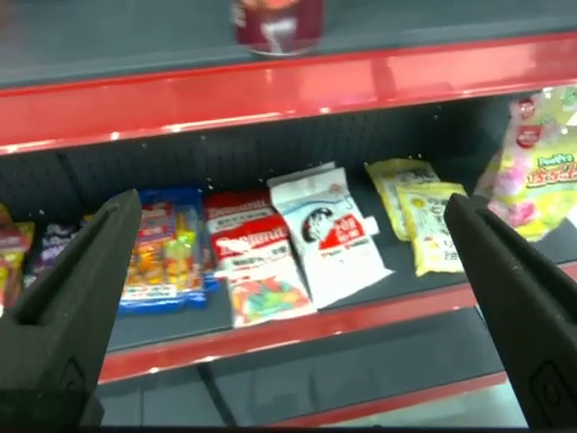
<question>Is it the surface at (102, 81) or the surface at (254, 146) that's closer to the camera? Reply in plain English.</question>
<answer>The surface at (102, 81) is closer to the camera.</answer>
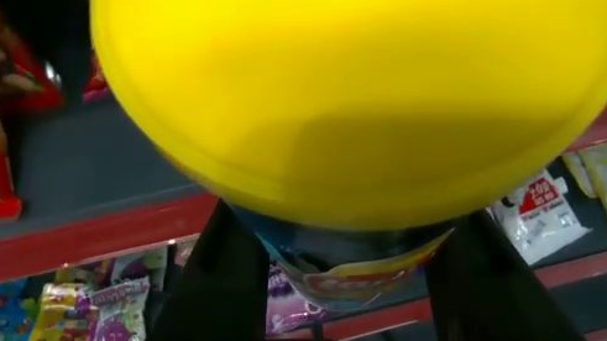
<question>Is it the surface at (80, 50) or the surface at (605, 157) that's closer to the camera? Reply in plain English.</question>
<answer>The surface at (80, 50) is closer to the camera.</answer>
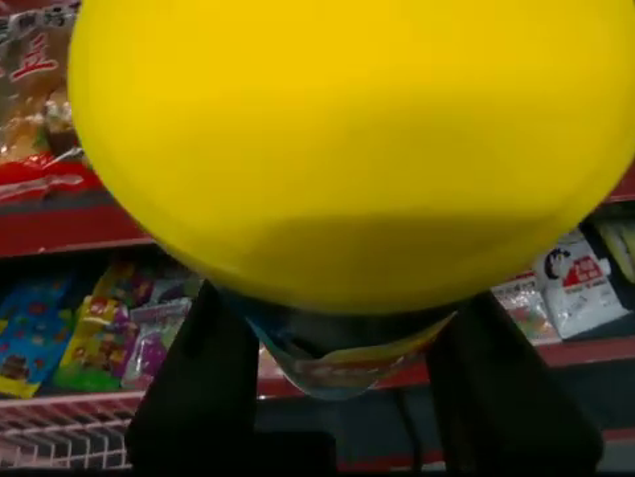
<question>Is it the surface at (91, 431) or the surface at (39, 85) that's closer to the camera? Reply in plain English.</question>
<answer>The surface at (39, 85) is closer to the camera.</answer>
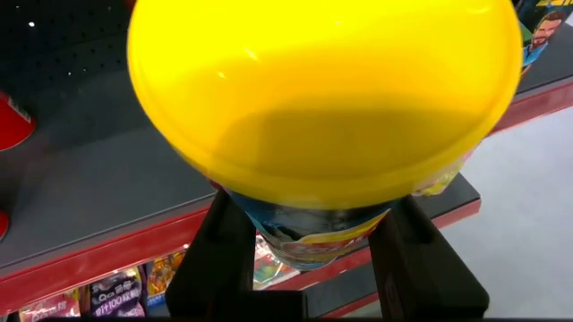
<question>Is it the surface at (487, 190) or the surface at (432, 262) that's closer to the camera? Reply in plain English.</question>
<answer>The surface at (432, 262) is closer to the camera.</answer>
